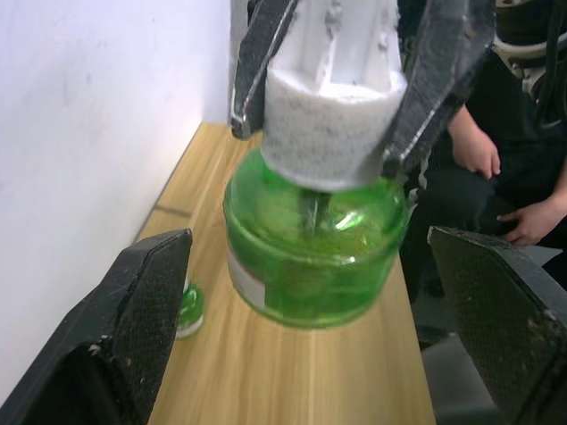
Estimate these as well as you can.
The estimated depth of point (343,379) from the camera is 11 in.
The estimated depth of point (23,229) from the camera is 9 in.
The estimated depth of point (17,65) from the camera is 8 in.
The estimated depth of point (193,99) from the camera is 22 in.
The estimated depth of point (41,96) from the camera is 9 in.
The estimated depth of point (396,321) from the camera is 13 in.
